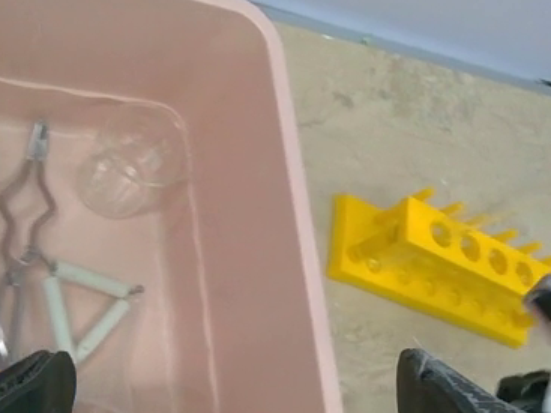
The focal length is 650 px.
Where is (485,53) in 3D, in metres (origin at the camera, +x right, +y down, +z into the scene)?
(0.245, -0.178, 0.771)

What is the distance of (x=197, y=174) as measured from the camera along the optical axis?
441 millimetres

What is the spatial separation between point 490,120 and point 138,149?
44.9 cm

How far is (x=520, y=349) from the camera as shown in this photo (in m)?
0.636

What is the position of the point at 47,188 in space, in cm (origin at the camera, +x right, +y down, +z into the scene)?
(-15.0, -1.1, 42.4)

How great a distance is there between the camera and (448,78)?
730mm

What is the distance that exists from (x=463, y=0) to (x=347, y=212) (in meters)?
0.278

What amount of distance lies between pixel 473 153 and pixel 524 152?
0.312 feet

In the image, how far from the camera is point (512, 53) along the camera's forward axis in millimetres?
786

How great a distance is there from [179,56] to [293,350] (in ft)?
0.643

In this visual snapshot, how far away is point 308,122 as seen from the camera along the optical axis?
587 mm

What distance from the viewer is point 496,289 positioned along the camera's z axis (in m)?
0.523

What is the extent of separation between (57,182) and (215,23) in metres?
0.151

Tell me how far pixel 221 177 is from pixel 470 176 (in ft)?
1.195

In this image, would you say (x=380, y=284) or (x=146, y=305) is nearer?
(x=146, y=305)

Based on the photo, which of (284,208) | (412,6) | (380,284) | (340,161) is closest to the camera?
(284,208)

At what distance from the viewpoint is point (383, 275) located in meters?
0.548

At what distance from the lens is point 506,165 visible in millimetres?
732

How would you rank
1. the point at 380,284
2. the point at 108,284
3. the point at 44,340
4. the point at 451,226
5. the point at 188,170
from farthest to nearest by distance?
the point at 380,284
the point at 451,226
the point at 188,170
the point at 108,284
the point at 44,340

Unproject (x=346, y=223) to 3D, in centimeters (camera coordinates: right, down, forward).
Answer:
(5.9, 1.5, 54.6)

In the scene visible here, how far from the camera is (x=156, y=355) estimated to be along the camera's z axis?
1.391 feet

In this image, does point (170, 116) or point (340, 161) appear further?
point (340, 161)

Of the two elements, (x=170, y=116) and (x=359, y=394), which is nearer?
(x=170, y=116)
